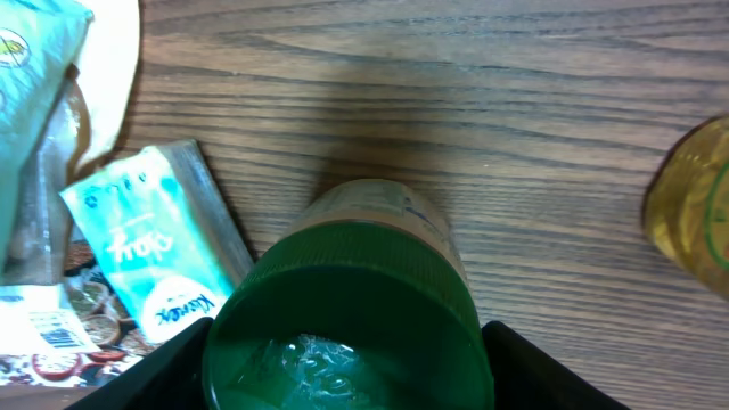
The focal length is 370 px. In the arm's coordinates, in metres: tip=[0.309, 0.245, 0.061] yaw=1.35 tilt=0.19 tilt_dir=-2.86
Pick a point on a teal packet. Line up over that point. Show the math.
Teal packet: at (150, 214)
Where the gripper would land: (360, 338)
Offset right in the image ≈ -0.085 m
Offset up in the image ≈ 0.018 m
Image right, in the arm's axes = (cos(yaw), sin(yaw)) = (cos(1.35), sin(1.35)) = (0.219, 0.976)
Image up, in the arm's axes = (-sin(yaw), cos(yaw)) = (-0.976, 0.219)
Move = offset right · image right + offset up · image up = -0.085 · (0.219, 0.976) + 0.018 · (-0.976, 0.219) = (-0.036, -0.079) m
New position = tip + move = (0.309, 0.245) + (-0.036, -0.079) = (0.273, 0.166) m
Length of the move = √((-0.036)² + (-0.079)²) = 0.087 m
Lined up before the move (within 0.02 m)? 0.087 ≥ 0.02, so no
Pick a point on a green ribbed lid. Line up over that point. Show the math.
Green ribbed lid: at (350, 284)
Where the gripper would land: (360, 338)
Offset right in the image ≈ 0.000 m
Offset up in the image ≈ 0.025 m
Image right, in the arm's axes = (cos(yaw), sin(yaw)) = (cos(1.35), sin(1.35)) = (0.219, 0.976)
Image up, in the arm's axes = (-sin(yaw), cos(yaw)) = (-0.976, 0.219)
Move = offset right · image right + offset up · image up = 0.000 · (0.219, 0.976) + 0.025 · (-0.976, 0.219) = (-0.024, 0.005) m
New position = tip + move = (0.309, 0.245) + (-0.024, 0.005) = (0.285, 0.250) m
Length of the move = √((-0.024)² + 0.005²) = 0.025 m
Lined up before the move (within 0.02 m)? 0.025 ≥ 0.02, so no
